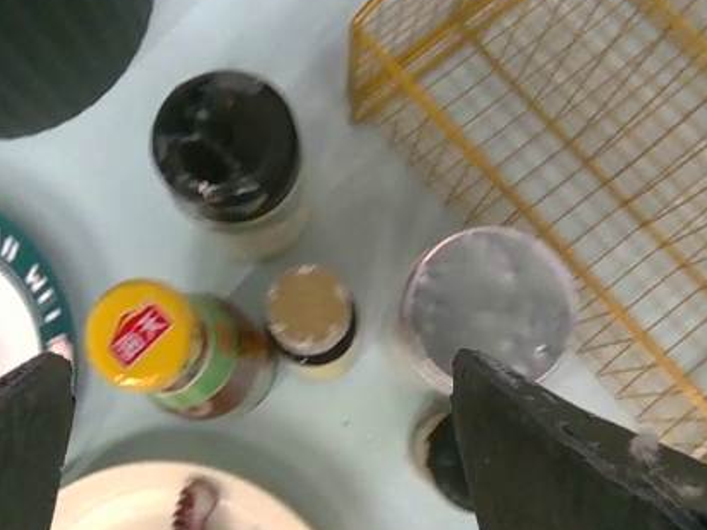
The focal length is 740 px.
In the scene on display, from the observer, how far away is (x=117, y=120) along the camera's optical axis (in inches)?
16.39

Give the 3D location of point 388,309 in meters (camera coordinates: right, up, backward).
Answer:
(0.017, -0.024, -0.400)

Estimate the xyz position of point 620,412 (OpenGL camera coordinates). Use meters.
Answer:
(0.134, -0.076, -0.393)

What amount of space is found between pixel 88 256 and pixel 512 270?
249 millimetres

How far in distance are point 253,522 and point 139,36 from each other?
0.278 meters

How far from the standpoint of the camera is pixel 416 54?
1.249 feet

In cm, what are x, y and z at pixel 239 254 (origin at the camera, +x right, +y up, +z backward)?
(-6.1, 0.5, -38.3)

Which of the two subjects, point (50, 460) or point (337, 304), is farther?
point (337, 304)

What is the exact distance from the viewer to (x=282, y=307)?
24.7 centimetres

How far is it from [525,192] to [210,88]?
190 mm

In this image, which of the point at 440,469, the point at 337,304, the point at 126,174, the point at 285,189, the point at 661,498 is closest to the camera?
the point at 661,498

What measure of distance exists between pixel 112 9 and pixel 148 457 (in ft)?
0.768

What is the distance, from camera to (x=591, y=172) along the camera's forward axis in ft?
1.358

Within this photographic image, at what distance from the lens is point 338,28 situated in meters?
0.429

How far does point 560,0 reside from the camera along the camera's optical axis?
1.397 feet

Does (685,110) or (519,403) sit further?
(685,110)

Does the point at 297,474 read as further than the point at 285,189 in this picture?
Yes

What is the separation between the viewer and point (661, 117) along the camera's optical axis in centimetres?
41.9

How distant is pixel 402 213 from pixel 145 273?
0.146m

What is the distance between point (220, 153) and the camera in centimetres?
29.6

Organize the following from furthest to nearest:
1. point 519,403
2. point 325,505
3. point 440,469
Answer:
point 325,505 > point 440,469 > point 519,403

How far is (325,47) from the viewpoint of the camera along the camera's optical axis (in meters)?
0.427

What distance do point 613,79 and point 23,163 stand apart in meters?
0.334
